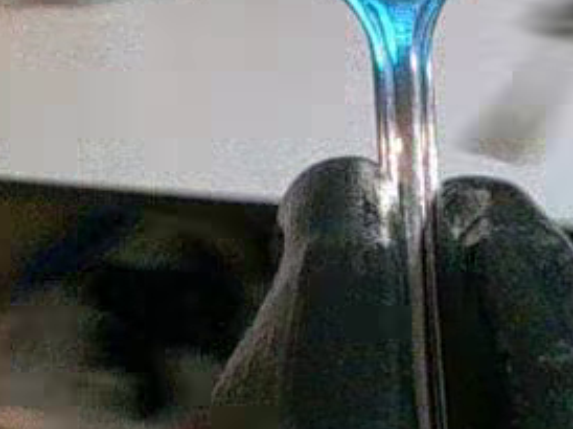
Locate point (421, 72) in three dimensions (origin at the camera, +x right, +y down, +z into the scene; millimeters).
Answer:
(18, -19, 112)

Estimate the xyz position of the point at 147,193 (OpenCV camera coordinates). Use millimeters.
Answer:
(-61, -10, 382)

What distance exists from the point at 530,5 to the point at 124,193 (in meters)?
0.233

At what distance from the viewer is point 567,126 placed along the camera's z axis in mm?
344

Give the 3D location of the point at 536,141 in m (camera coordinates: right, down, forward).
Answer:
(0.102, -0.030, 0.341)

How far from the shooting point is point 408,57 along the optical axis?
0.111m

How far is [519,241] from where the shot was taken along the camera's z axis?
0.075 m

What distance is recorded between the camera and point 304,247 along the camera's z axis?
7.9cm

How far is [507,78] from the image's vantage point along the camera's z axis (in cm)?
38.5

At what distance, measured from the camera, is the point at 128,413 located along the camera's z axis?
86.7 centimetres

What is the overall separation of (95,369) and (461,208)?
85.4 centimetres

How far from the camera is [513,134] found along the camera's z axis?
1.142 feet

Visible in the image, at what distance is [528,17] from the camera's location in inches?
16.88

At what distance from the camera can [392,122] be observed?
4.31 inches
